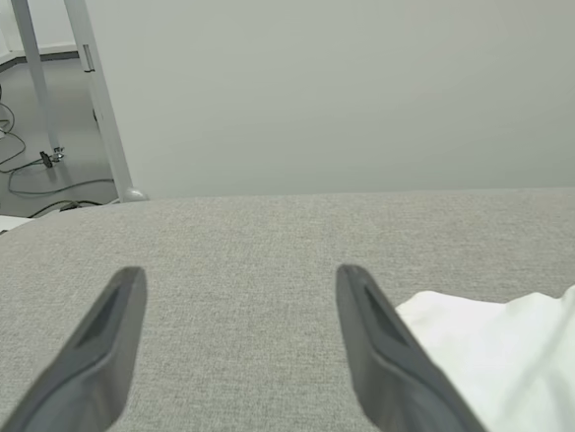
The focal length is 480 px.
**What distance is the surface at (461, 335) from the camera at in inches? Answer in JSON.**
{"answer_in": 9.8}

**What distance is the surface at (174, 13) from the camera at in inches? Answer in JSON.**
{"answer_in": 22.4}

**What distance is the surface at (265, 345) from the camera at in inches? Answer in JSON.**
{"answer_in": 9.9}

